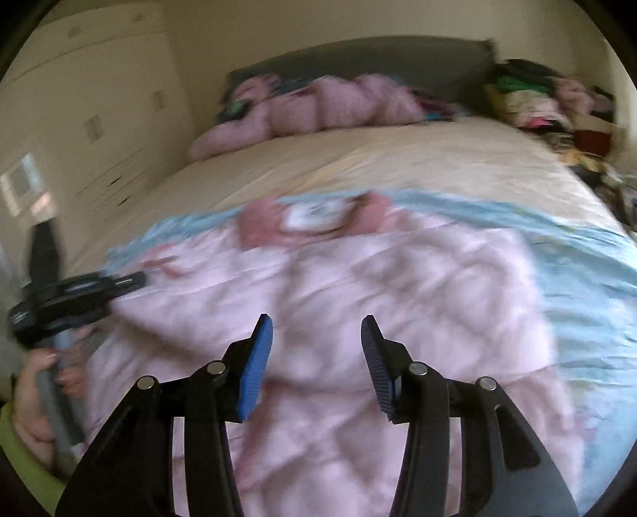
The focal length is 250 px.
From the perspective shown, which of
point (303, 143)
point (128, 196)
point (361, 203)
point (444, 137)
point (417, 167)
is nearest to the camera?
point (361, 203)

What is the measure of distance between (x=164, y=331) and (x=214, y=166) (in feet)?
3.484

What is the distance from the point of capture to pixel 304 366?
6.65 inches

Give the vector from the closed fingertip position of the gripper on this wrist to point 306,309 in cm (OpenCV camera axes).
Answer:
(-1.0, 0.4, 7.6)

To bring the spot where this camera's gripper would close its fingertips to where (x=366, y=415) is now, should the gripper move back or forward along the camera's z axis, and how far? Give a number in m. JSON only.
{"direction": "forward", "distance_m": 0.027}

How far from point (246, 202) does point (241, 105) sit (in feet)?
3.333

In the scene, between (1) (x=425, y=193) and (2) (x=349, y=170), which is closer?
(1) (x=425, y=193)

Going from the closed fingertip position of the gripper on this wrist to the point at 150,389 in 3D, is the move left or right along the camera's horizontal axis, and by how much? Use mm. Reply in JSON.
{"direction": "left", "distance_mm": 56}

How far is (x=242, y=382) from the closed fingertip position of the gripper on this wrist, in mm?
63

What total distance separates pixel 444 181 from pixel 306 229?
34.3 centimetres

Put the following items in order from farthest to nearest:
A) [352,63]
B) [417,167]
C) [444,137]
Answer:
[352,63] → [444,137] → [417,167]

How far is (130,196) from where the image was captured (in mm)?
1651

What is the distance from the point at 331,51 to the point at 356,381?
1.941m

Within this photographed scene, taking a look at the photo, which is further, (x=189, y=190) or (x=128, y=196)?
(x=128, y=196)

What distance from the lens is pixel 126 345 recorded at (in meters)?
0.238

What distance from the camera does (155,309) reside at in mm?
213

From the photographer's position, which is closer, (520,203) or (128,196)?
(520,203)

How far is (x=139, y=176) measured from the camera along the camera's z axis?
5.600 feet

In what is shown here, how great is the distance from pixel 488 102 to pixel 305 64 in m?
1.321

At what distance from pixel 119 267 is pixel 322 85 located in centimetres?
110.6

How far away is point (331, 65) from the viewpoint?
4.330 feet

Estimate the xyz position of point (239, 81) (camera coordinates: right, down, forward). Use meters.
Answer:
(-0.498, -1.157, 1.200)

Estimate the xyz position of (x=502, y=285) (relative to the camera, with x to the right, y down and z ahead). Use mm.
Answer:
(175, 23, 182)

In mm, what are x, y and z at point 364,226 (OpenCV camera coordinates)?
(62, -45, 312)

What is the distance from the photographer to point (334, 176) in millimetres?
571

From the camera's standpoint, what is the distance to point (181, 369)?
210 mm

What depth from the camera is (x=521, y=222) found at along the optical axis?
0.301 metres
